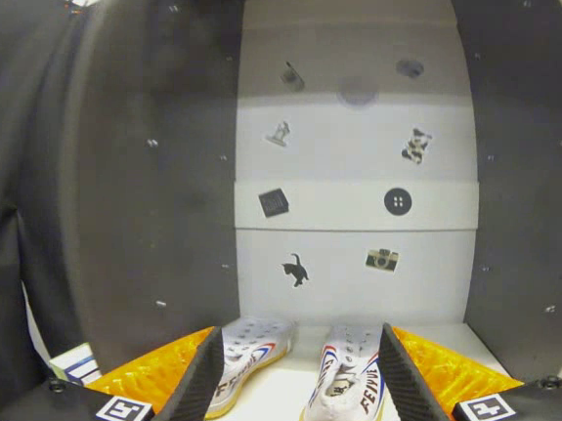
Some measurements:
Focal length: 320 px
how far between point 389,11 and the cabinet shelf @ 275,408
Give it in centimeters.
Approx. 62.5 cm.
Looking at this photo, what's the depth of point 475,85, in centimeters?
Approx. 35.8 cm.
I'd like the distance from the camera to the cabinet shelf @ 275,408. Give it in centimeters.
Approx. 23.9 cm.
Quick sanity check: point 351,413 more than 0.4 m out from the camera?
No.
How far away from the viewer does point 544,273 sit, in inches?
Approx. 8.3 in.
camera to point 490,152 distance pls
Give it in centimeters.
Approx. 33.7 cm.
